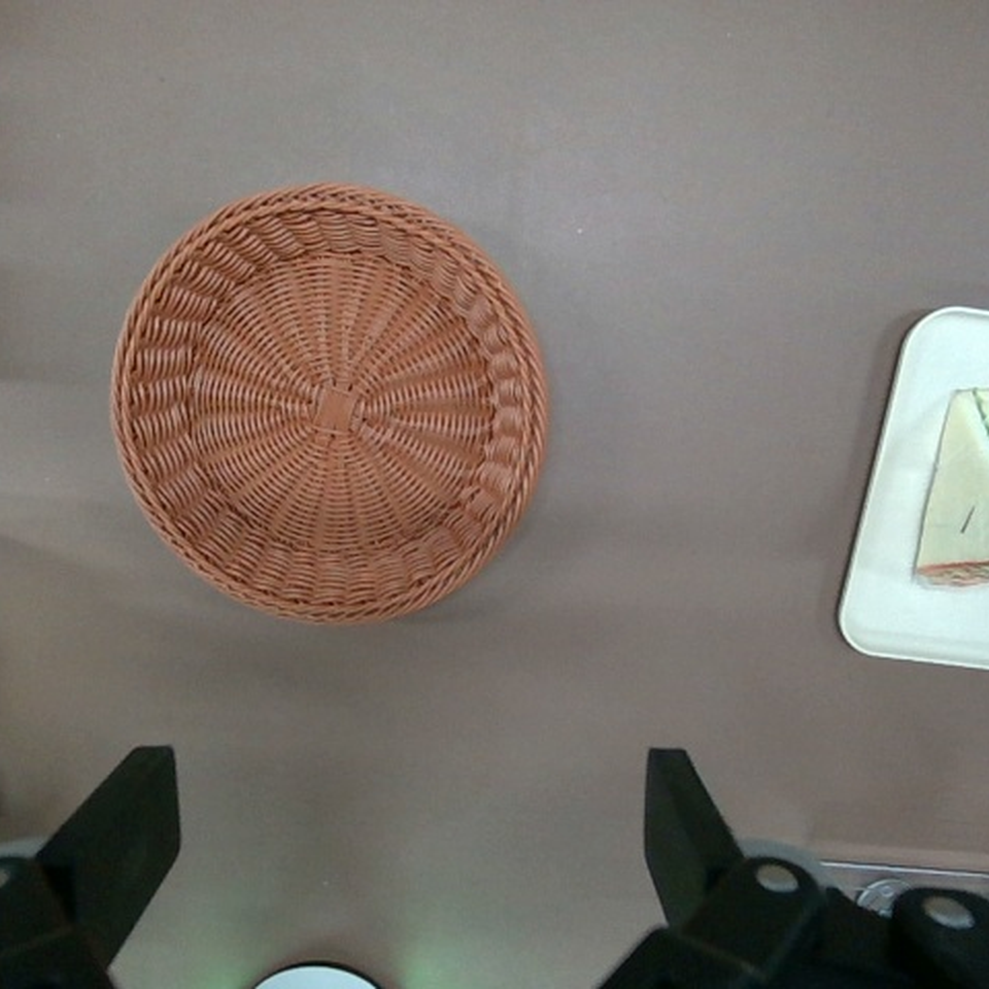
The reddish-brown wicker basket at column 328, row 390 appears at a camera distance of 57.3 centimetres.
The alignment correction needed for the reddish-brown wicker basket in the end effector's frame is 9.2 centimetres to the left and 6.5 centimetres up.
